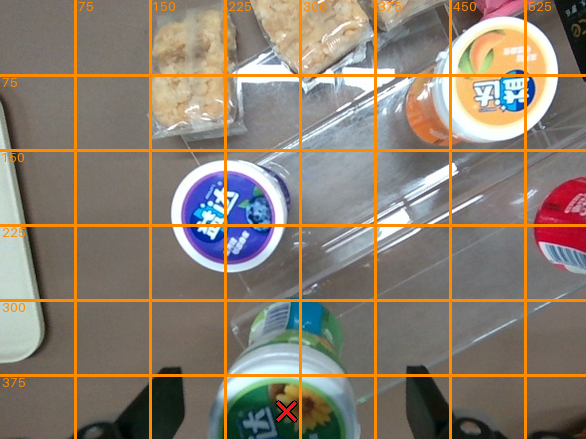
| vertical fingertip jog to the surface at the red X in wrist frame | 0.4 centimetres down |
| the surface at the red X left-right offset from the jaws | 0.3 centimetres left |
